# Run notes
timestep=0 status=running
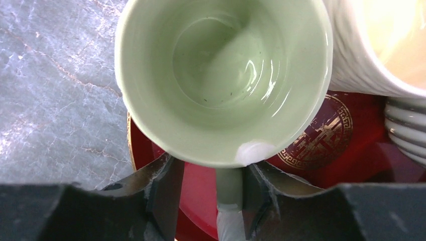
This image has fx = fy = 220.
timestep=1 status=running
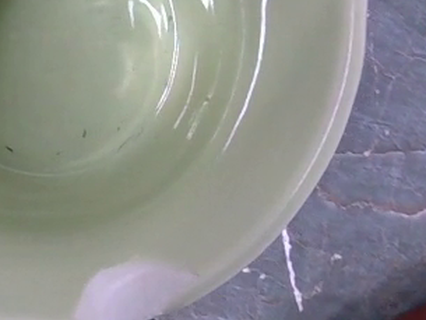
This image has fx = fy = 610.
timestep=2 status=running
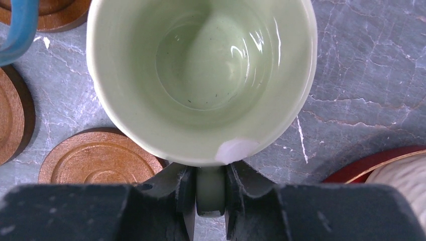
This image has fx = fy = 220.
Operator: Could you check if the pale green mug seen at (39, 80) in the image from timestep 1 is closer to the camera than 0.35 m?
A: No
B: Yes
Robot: B
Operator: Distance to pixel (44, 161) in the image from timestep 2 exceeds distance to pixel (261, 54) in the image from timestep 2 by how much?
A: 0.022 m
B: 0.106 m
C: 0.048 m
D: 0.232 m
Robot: C
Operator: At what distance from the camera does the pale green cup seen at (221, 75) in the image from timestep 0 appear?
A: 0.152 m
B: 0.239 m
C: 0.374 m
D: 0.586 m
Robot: A
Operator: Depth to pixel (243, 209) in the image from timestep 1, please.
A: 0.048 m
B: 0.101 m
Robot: B
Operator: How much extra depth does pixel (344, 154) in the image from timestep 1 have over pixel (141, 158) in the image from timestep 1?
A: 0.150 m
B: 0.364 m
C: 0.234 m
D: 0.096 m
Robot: D
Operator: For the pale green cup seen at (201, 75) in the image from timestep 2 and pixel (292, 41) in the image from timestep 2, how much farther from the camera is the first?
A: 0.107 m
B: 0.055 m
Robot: B
